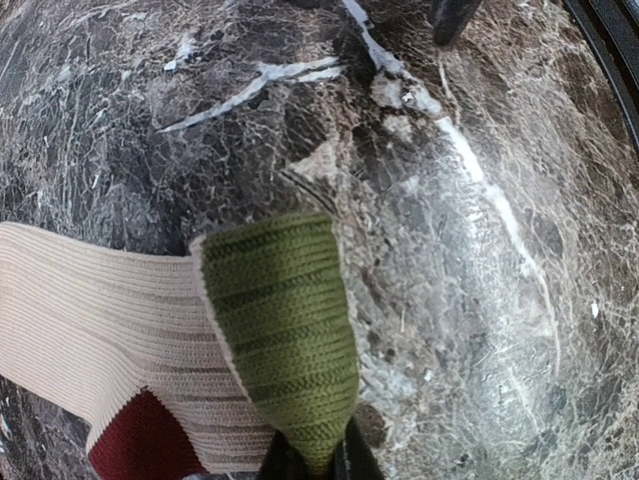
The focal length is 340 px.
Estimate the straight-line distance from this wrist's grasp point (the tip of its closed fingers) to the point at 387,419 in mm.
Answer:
22

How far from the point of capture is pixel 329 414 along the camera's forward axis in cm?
7.0

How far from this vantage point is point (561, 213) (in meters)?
0.09

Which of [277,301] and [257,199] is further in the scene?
[257,199]

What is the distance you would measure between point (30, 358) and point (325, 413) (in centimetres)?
14.0

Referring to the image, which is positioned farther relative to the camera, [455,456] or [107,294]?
[107,294]

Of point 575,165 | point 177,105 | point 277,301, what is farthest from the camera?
point 177,105

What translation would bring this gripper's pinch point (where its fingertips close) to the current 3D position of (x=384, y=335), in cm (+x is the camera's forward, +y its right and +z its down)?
(0.6, 2.0, -2.6)

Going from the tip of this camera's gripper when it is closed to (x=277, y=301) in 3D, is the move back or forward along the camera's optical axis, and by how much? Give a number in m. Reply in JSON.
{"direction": "back", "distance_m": 0.021}

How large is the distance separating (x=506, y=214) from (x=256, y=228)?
0.254ft

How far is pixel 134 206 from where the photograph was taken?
117mm

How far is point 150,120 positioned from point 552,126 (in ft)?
0.50

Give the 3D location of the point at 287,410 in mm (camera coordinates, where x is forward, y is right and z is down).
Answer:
(70, -5, 37)

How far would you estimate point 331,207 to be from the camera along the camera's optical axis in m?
0.10

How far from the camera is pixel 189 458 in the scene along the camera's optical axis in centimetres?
9.6

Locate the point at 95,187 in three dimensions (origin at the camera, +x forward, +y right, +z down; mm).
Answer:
(121, -89, -22)

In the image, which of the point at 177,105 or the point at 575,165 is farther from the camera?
the point at 177,105

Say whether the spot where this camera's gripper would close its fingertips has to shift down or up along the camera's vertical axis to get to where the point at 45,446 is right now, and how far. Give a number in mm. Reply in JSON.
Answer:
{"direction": "down", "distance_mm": 50}

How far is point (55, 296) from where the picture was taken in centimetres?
11.6

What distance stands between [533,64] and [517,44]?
0.01 meters

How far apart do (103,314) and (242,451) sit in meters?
0.07

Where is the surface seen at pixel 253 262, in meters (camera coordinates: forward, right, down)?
(0.071, -0.012, 0.004)

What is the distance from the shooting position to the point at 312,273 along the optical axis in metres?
0.07

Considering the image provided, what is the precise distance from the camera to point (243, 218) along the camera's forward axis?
10.9cm

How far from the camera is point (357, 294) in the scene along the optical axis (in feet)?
0.33

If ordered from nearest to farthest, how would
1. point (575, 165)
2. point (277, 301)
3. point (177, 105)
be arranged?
point (277, 301)
point (575, 165)
point (177, 105)

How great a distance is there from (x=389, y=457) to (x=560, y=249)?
0.09 m
